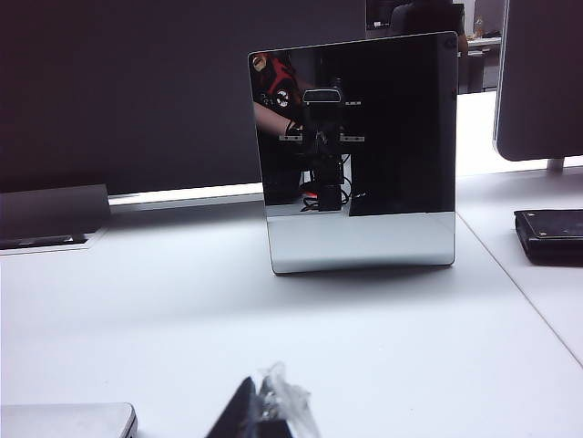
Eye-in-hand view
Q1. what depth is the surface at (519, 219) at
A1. That's 47.9 cm.

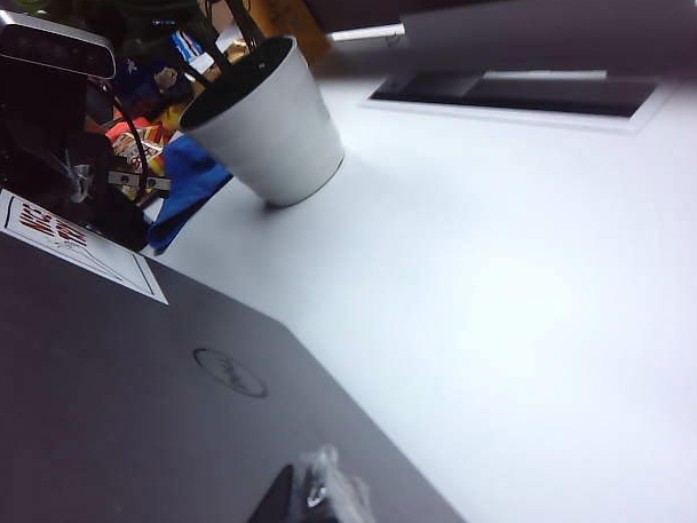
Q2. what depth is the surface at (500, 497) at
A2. That's 26.2 cm.

